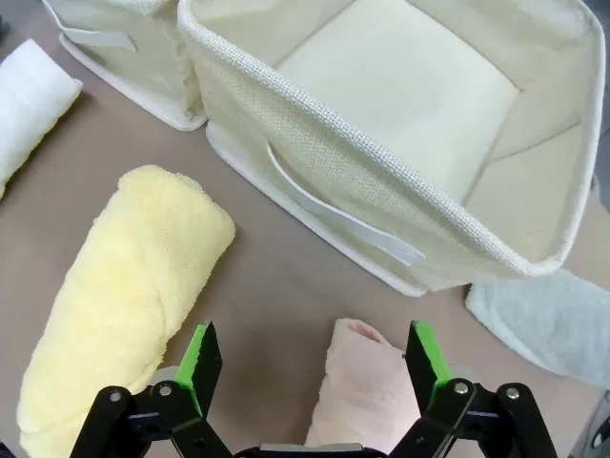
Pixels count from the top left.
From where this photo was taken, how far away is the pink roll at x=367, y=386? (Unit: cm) About 18.6 centimetres.
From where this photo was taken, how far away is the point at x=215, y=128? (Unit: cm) About 23.9 centimetres.
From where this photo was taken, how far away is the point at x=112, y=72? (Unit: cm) About 24.1 centimetres.
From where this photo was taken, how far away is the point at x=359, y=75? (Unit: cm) About 28.8 centimetres.
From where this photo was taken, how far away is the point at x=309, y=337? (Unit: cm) About 24.9 centimetres.
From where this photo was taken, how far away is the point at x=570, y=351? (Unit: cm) About 20.1 centimetres.
